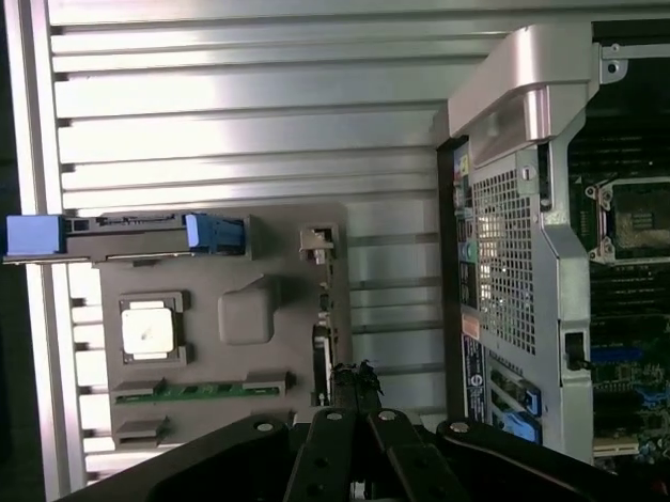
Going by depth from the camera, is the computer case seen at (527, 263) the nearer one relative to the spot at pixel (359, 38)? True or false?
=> true
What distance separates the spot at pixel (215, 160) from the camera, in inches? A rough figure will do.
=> about 15 inches
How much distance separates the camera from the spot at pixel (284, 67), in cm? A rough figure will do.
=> about 37 centimetres
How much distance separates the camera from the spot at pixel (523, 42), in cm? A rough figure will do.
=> about 22 centimetres
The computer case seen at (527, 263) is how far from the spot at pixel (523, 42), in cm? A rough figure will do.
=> about 12 centimetres
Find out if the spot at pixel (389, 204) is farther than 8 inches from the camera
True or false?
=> true
